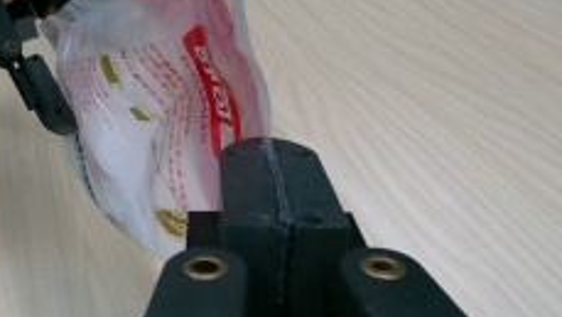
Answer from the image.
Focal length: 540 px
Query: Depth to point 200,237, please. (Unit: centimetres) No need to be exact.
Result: around 9 cm
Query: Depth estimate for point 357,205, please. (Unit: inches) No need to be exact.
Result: around 14 in
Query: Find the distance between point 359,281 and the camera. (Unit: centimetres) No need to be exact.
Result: around 7 cm
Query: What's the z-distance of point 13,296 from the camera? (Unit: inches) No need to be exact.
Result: around 12 in
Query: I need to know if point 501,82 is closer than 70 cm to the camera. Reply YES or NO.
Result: YES
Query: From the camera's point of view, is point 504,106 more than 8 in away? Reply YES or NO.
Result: YES
